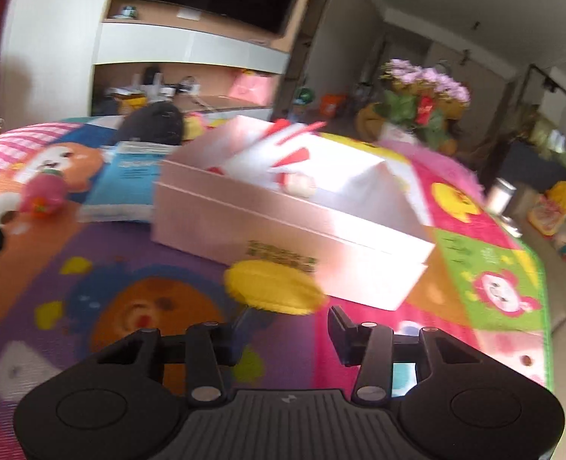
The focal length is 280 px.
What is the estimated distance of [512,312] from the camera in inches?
10.73

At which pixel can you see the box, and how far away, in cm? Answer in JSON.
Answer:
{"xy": [285, 224], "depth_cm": 18.0}

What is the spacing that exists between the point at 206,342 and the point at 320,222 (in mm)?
114

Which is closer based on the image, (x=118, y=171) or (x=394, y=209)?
(x=118, y=171)

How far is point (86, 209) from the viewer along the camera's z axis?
18.2 cm

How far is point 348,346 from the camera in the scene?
0.305 ft

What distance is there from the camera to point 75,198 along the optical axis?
0.216 m

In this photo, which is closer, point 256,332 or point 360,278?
point 256,332

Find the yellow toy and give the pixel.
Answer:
(275, 288)

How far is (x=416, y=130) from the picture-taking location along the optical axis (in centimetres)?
102.4

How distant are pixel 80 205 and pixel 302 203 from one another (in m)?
0.203

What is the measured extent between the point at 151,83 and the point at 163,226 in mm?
1703

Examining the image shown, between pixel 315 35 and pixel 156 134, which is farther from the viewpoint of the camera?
pixel 315 35

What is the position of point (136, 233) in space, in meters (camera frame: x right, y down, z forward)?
(-0.117, 0.002, 0.205)

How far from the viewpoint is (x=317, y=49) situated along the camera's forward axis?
9.649 ft

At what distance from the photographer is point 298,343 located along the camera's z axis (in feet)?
0.547

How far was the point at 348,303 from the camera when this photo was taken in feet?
0.680

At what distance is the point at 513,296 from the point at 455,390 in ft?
1.268

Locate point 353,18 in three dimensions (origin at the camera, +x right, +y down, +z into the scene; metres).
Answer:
(0.988, -3.097, 3.140)
